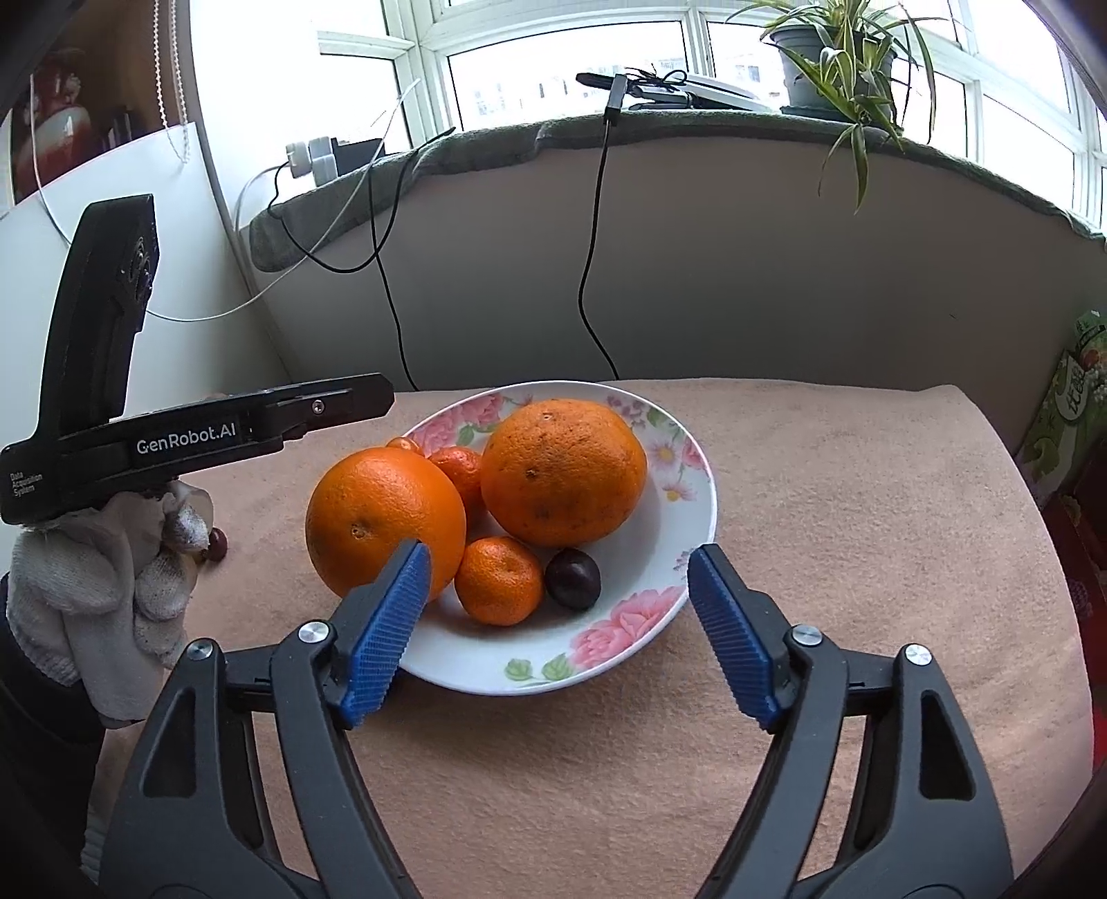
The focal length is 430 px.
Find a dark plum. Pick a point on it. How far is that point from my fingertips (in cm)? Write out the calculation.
Where the fingertips would meet: at (559, 554), depth ~ 12.9 cm
Dark plum: at (573, 578), depth ~ 16.4 cm
Forward = object depth - fingertip depth = 16.4 - 12.9 = 3.5 cm
Right of the fingertips ~ 0.6 cm
Down from the fingertips ~ 2.0 cm
Total distance = sqrt(forward**2 + right**2 + down**2) = sqrt(3.5**2 + 0.6**2 + 2.0**2) = 4.1 cm
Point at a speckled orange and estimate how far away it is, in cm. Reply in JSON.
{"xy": [564, 474], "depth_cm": 16.1}
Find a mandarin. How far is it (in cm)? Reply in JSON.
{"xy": [499, 581], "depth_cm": 15.6}
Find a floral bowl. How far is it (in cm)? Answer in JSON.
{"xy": [665, 554], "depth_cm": 16.6}
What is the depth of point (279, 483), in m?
0.28
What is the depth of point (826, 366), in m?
0.39
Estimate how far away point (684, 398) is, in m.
0.28
